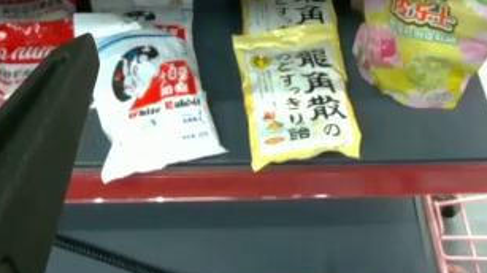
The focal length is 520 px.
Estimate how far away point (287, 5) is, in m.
0.706
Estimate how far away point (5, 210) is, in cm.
8.3
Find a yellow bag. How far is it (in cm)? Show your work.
Position in the image: (297, 92)
Opposite edges: (245, 104), (345, 89)
Size in pixels = sqrt((345 - 245)^2 + (104 - 89)^2) = 101 px
True size ≈ 12.1 cm
Distance from the camera = focal length * true size / size in pixels = 520 * 12.1 / 101 = 62.3 cm
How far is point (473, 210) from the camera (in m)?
1.054
